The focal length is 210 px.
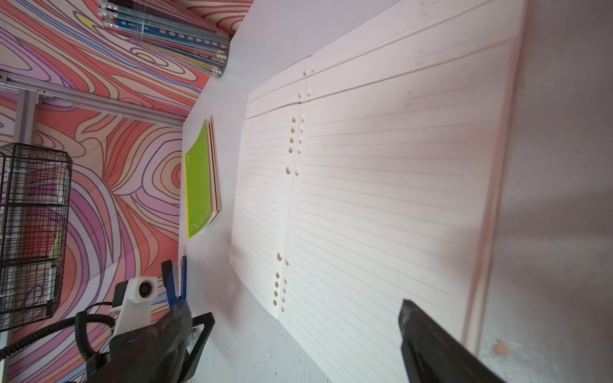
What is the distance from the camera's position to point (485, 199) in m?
0.106

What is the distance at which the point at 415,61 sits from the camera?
0.136 meters

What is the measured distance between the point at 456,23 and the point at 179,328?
0.646 feet

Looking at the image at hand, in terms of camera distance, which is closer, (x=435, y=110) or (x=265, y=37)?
(x=435, y=110)

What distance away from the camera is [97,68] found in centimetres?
56.1

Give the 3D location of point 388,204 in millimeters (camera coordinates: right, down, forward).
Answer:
(61, 8, 145)

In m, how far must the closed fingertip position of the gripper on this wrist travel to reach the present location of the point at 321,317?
0.108

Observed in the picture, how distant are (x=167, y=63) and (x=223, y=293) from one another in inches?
21.30

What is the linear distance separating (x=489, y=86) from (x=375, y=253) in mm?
108

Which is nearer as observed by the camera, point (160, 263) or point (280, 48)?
point (280, 48)

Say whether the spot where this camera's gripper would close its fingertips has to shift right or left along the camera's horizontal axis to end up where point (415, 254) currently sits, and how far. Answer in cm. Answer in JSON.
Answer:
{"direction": "right", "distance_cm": 7.1}

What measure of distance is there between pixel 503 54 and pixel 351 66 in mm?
99

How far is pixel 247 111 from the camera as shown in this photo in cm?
34.0

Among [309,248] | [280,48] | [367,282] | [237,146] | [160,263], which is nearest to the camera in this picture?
[367,282]

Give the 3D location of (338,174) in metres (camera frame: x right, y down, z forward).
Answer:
(0.034, -0.013, 0.181)

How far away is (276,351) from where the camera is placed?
240 mm

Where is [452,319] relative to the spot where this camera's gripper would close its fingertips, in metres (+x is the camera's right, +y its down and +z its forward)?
(0.082, 0.013, 0.019)

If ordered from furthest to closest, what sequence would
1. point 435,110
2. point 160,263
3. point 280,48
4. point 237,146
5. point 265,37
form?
point 160,263 → point 237,146 → point 265,37 → point 280,48 → point 435,110

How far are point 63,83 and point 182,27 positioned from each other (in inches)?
20.81

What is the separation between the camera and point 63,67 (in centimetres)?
55.5

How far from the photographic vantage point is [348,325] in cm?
16.5

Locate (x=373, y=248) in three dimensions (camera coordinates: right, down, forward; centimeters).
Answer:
(5.3, 3.8, 15.1)

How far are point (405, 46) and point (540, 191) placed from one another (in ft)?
0.352

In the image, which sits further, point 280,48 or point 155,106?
point 155,106

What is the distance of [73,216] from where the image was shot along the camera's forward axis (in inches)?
24.45

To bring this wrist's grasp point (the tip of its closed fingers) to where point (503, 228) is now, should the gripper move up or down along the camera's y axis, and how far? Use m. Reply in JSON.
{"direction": "up", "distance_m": 0.034}

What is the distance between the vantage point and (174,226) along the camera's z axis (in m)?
0.767
